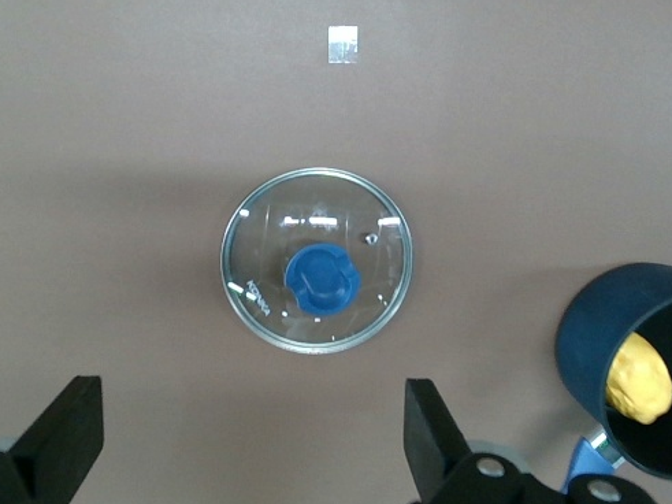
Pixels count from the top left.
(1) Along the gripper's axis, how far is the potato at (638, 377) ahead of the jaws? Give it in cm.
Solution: 28.1
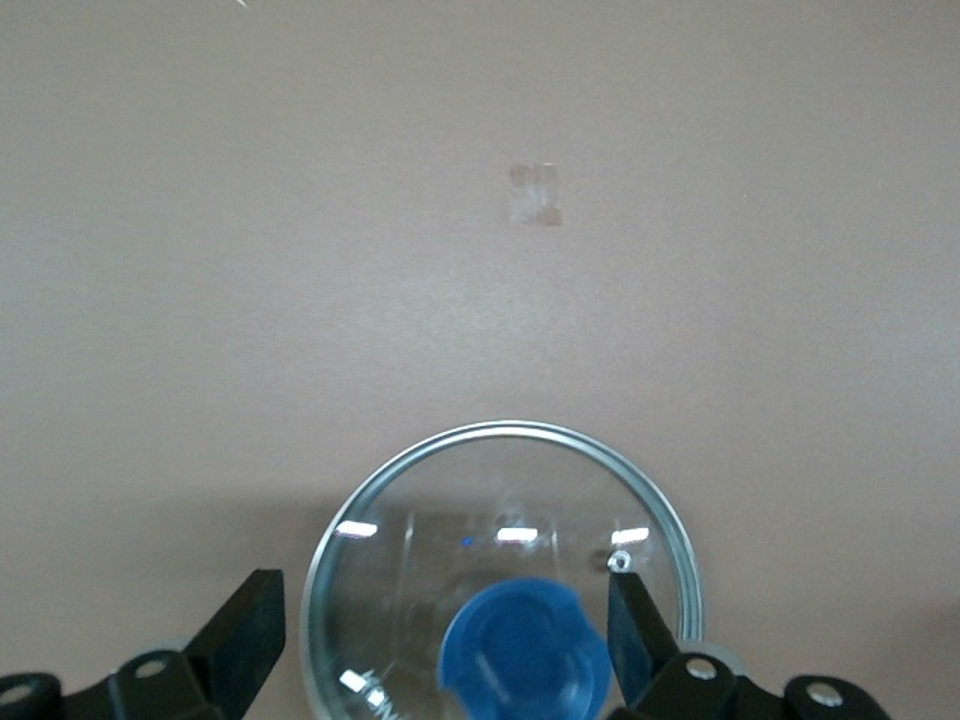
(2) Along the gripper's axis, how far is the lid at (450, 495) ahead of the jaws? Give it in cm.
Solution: 8.8
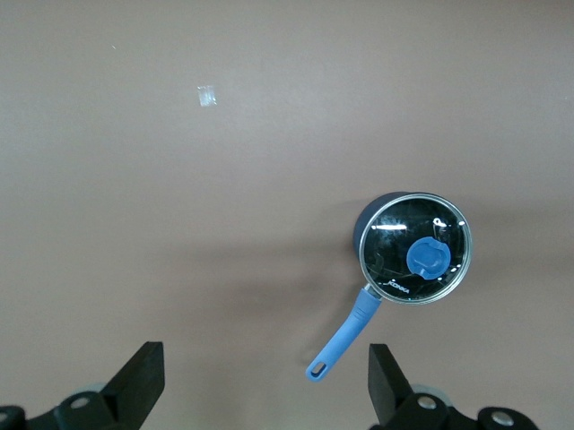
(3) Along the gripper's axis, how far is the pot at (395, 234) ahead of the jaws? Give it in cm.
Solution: 34.4
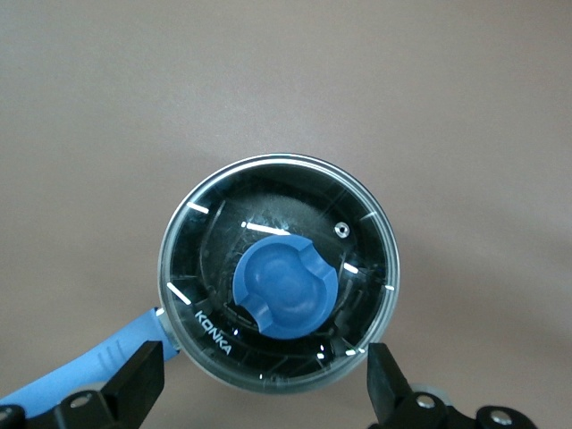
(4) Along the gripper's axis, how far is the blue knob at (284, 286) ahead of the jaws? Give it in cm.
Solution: 4.1
